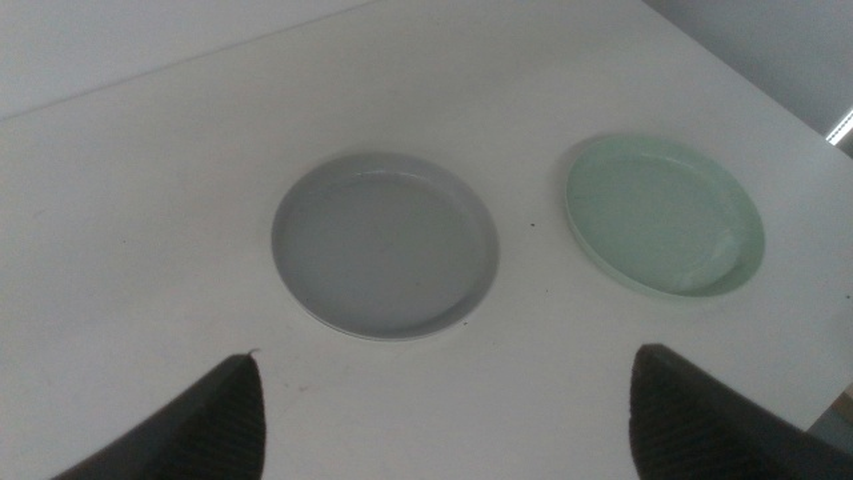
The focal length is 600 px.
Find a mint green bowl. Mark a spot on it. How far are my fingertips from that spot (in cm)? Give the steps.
Where the fingertips would meet: at (451, 388), depth ~ 11.9 cm
Mint green bowl: at (664, 220), depth ~ 56.3 cm
Ahead = object depth - fingertip depth = 56.3 - 11.9 = 44.4 cm
Right of the fingertips ~ 21.1 cm
Down from the fingertips ~ -4.9 cm
Straight-line distance = sqrt(ahead**2 + right**2 + down**2) = sqrt(44.4**2 + 21.1**2 + (-4.9)**2) = 49.4 cm
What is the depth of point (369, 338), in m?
0.45
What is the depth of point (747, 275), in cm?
52.8
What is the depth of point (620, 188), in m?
0.58
